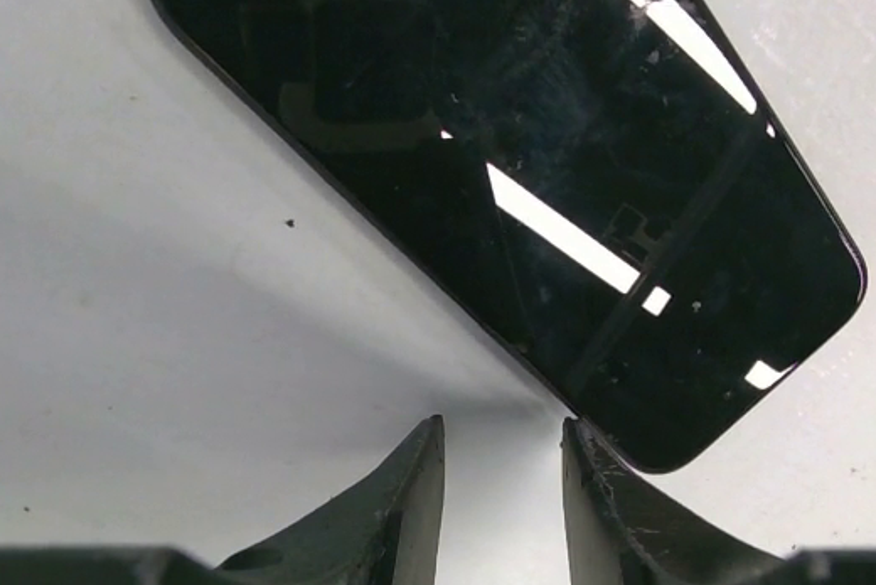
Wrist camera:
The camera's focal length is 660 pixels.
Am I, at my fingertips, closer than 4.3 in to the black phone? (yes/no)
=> Yes
